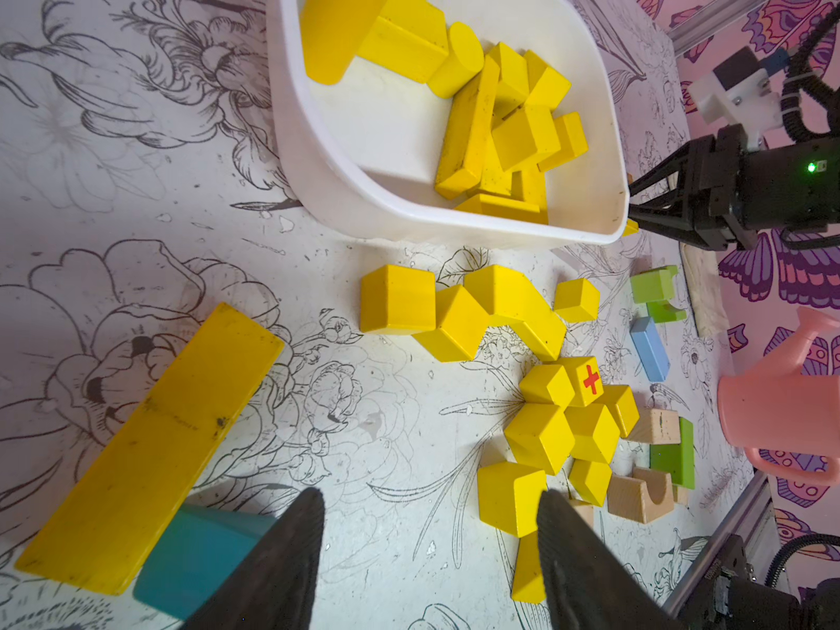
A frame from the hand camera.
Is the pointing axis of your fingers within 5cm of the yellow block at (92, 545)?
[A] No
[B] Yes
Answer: [A] No
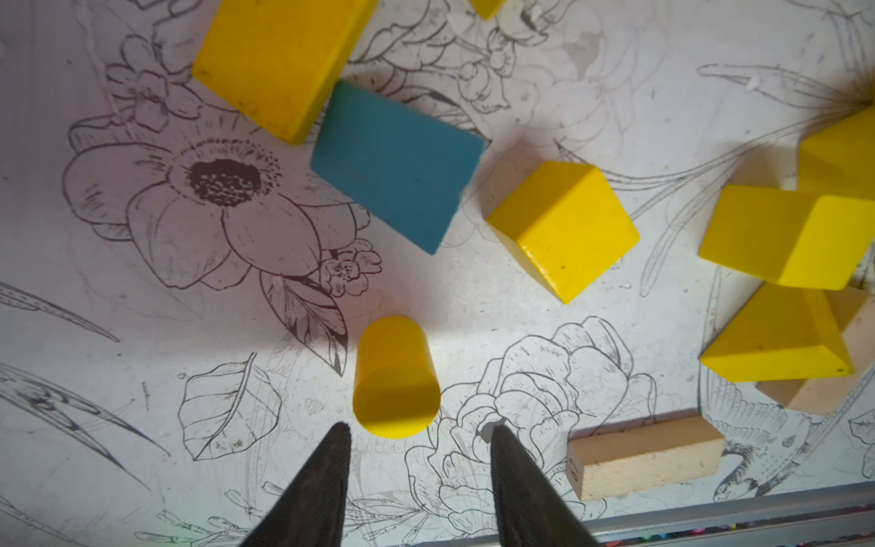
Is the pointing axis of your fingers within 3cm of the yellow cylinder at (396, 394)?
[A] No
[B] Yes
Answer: [B] Yes
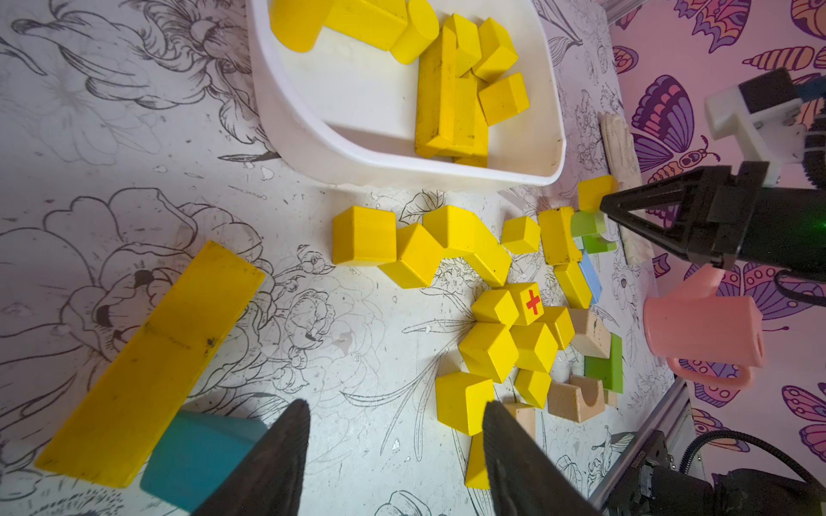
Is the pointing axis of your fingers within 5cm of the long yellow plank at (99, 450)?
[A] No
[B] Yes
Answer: [A] No
